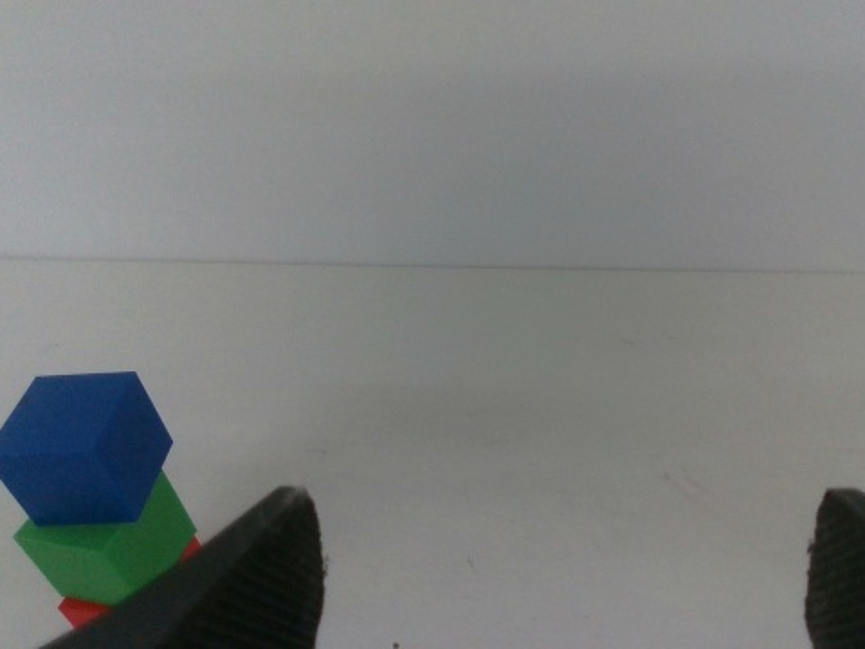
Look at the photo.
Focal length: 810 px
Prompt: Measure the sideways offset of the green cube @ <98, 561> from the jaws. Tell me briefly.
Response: That's 0.201 m left.

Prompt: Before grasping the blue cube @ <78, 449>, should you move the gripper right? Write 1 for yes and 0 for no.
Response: 0

